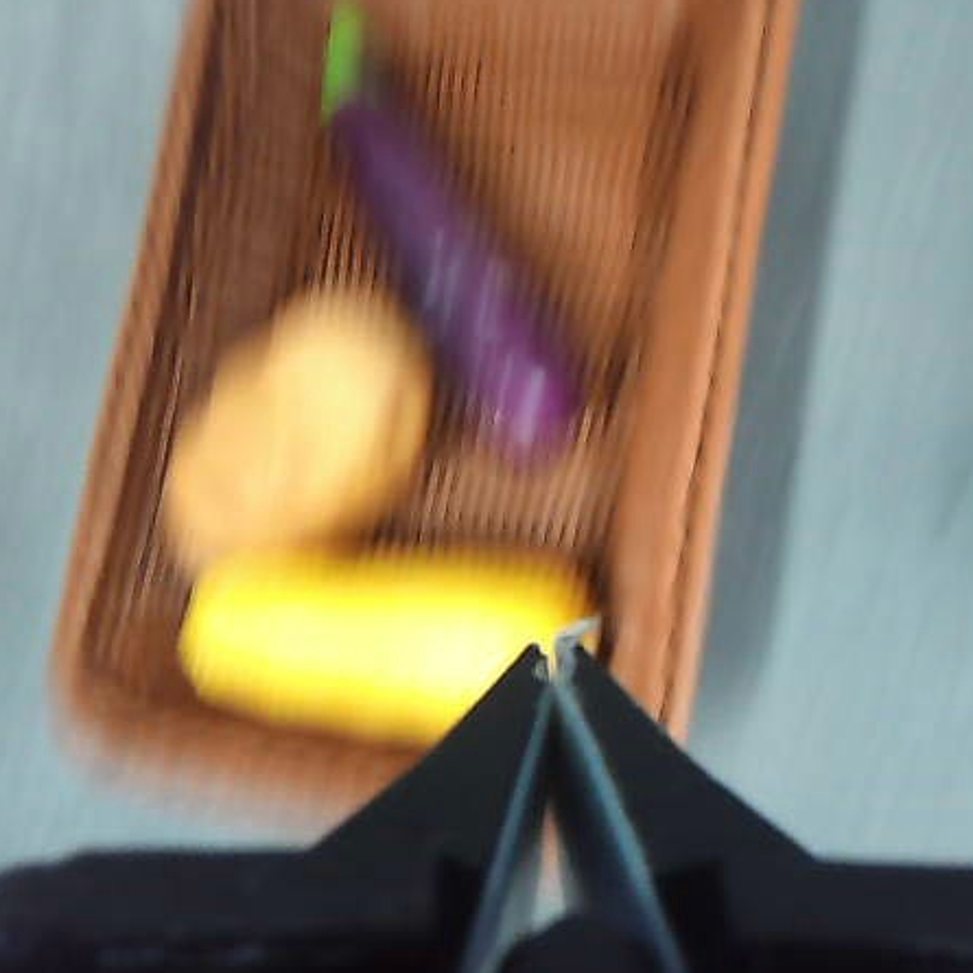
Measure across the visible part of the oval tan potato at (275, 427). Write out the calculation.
Real span ≈ 8.4 cm
Edges: (171, 458), (429, 383)
Span in pixels = √((429 − 171)² + (458 − 383)²) = 269 px
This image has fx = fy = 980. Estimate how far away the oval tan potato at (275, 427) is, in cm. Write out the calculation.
Depth = focal length × real span ÷ span in pixels = 980 × 8.4 ÷ 269 = 30.6 cm
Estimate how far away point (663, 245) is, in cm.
33.8
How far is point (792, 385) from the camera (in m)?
0.335
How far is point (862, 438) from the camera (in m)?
0.328
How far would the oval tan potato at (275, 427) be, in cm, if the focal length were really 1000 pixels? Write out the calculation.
Depth = focal length × real span ÷ span in pixels = 1000 × 8.4 ÷ 269 = 31.2 cm
